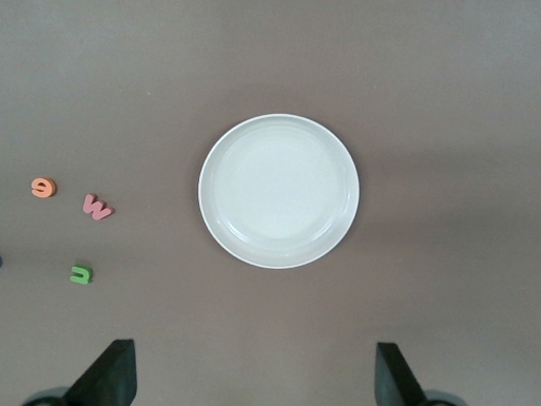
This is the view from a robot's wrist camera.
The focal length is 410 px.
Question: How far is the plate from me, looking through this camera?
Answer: Its depth is about 51.9 cm.

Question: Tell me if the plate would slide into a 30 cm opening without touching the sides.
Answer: yes

